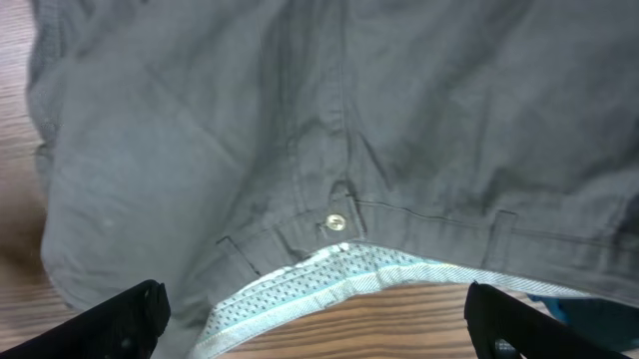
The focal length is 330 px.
Which way is the grey cloth at [243, 118], left or right of the gripper jaws?

left

Given the gripper's current pointing direction, how far ahead of the fingertips is the grey cloth at [243, 118]?

16.0 centimetres

In the gripper's frame of reference, is the grey cloth at [243, 118] up or down from the jaws' axis, and how much?

up by 1.3 centimetres

